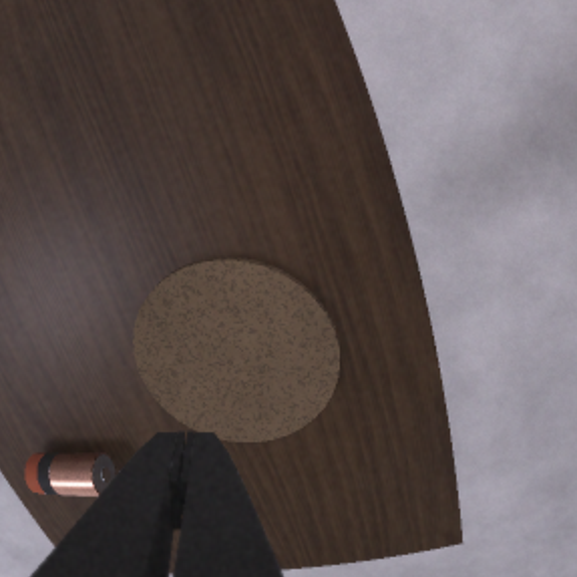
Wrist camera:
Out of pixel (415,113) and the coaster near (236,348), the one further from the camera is the coaster near (236,348).
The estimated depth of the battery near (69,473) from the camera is 9.5 inches.
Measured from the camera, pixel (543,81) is 6.6 inches away.
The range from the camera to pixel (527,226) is 7.5 inches.
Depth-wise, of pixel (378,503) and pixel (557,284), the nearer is pixel (557,284).
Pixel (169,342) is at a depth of 8.8 inches.
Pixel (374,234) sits 7.8 inches from the camera.
